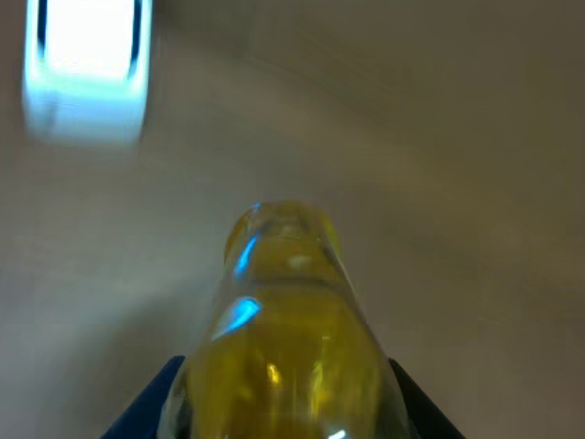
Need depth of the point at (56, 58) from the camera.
13.4 inches
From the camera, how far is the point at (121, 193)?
15.6 inches
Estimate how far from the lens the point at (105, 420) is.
13.4 inches
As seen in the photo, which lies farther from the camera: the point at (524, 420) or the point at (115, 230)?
the point at (524, 420)
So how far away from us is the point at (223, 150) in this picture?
17.7 inches
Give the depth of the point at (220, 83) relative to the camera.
18.6 inches
